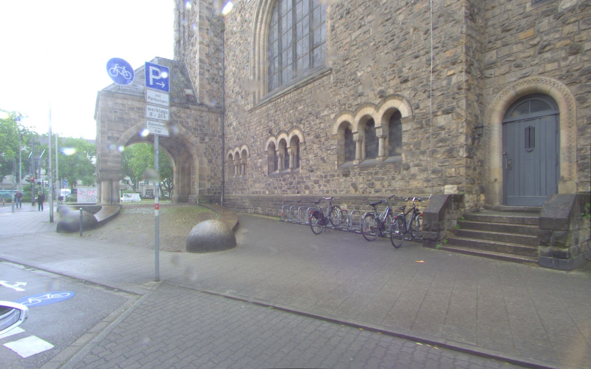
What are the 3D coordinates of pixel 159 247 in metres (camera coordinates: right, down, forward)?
(-3.79, 1.53, 8.41)

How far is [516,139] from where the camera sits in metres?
7.80

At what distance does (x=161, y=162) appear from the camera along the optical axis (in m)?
65.5

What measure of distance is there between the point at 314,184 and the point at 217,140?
10467mm

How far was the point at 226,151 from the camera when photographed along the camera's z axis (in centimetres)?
2052

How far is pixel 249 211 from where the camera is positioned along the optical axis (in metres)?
17.2

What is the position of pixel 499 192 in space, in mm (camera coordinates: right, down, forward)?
(5353, 55, 7931)

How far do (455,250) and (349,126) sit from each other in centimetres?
629

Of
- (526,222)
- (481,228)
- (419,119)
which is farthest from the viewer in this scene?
(419,119)

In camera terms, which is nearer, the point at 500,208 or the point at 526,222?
the point at 526,222

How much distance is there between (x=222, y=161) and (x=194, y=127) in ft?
9.19

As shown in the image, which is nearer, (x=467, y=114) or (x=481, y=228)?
(x=481, y=228)

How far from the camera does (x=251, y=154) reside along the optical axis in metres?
17.3

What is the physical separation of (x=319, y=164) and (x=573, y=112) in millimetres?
7622

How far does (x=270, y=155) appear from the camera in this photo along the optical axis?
15.8 meters

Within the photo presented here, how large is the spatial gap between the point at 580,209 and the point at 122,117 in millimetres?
19608

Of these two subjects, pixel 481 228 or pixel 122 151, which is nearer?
pixel 481 228

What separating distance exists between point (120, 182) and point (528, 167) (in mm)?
18686

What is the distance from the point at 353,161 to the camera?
11.2 metres

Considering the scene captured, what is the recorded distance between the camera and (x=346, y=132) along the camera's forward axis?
1160 cm

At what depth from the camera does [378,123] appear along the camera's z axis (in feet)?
32.2

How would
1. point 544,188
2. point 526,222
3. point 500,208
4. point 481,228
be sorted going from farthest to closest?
point 500,208 > point 544,188 > point 481,228 > point 526,222

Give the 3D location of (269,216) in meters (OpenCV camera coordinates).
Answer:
(-1.31, 1.29, 15.20)
